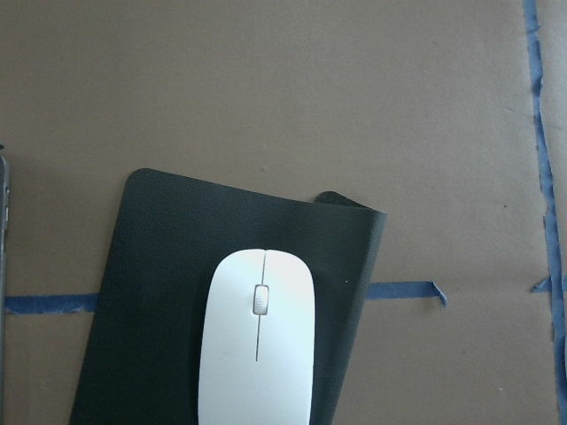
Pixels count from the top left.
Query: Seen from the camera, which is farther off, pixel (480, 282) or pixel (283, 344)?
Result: pixel (480, 282)
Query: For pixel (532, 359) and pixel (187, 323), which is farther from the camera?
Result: pixel (532, 359)
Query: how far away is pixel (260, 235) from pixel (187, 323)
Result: approx. 6.4 cm
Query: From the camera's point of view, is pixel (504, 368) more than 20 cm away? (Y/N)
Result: Y
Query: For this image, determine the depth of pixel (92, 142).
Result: approx. 23.4 cm
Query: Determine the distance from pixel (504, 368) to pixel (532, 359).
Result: approx. 2.1 cm
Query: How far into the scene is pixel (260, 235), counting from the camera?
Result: approx. 24.1 cm
